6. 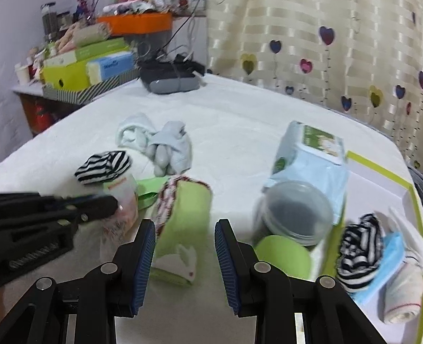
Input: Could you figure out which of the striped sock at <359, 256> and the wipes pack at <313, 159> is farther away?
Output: the wipes pack
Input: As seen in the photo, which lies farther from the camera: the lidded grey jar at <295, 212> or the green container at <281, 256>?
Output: the lidded grey jar
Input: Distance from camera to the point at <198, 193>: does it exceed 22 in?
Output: no
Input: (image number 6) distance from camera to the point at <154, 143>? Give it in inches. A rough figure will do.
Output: approx. 11 in
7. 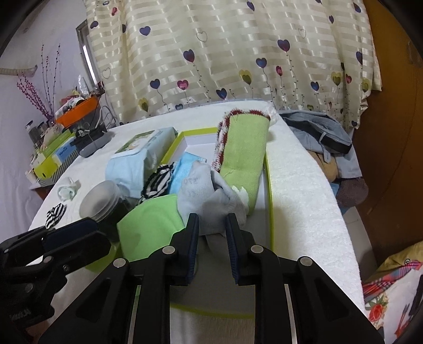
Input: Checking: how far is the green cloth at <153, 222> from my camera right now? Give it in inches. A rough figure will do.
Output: approx. 6 in
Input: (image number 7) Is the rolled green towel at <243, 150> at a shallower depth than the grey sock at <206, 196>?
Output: no
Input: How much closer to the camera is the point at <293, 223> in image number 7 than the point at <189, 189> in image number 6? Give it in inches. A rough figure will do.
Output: 3 in
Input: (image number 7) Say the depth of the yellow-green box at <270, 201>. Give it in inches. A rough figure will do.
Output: approx. 6 in
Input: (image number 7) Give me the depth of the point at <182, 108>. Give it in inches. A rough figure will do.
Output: approx. 28 in
